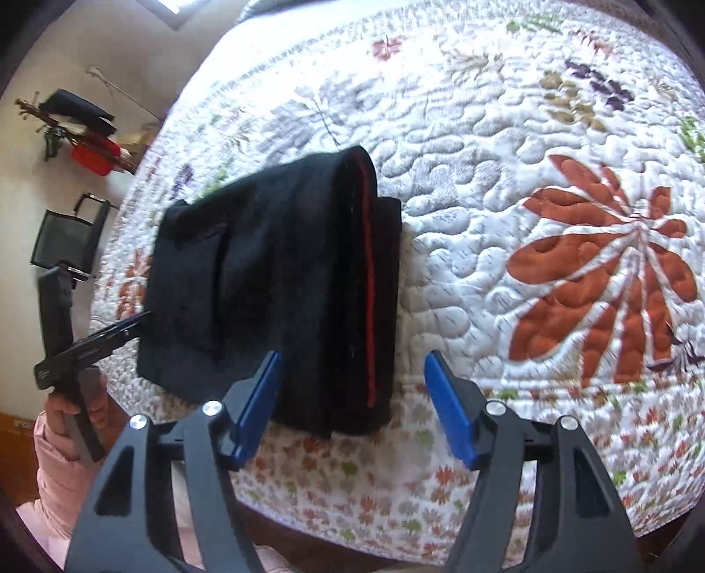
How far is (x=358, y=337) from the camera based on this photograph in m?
0.143

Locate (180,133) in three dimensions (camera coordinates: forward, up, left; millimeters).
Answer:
(486, 390, 438)

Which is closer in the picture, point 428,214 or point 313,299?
point 313,299

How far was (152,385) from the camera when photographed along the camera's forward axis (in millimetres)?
273

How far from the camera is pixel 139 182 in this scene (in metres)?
0.523

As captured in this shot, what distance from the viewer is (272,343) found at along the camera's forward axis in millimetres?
151

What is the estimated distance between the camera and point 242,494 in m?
0.184

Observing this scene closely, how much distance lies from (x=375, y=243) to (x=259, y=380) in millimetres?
98

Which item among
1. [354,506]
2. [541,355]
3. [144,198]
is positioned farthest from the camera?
[144,198]

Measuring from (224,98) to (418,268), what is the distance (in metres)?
0.597

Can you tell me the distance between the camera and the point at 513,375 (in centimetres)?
13.1

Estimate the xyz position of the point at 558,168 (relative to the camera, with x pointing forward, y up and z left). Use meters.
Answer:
(0.129, 0.081, -0.137)

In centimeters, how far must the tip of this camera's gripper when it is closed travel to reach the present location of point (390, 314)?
4.2

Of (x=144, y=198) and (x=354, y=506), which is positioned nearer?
(x=354, y=506)

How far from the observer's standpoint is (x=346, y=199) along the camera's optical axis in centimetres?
14.4

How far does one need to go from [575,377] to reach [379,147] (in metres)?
0.218

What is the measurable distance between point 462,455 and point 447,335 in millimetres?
92

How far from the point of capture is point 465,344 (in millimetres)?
147

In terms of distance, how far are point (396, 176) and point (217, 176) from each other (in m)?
0.260

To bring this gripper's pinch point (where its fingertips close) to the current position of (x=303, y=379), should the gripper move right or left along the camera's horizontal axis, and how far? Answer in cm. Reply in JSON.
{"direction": "left", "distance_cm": 2.8}

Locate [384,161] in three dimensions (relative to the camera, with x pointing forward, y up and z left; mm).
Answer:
(194, 100, -23)

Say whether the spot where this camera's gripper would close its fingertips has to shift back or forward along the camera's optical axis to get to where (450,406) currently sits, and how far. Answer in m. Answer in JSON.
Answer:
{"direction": "back", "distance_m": 0.046}

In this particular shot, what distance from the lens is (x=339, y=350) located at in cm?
14.3

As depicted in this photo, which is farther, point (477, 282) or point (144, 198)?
point (144, 198)

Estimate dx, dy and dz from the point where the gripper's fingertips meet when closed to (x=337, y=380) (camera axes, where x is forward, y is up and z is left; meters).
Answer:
(0.012, -0.013, 0.011)

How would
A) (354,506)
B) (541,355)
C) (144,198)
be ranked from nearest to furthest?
(541,355), (354,506), (144,198)

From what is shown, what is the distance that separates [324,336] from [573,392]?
0.488 ft
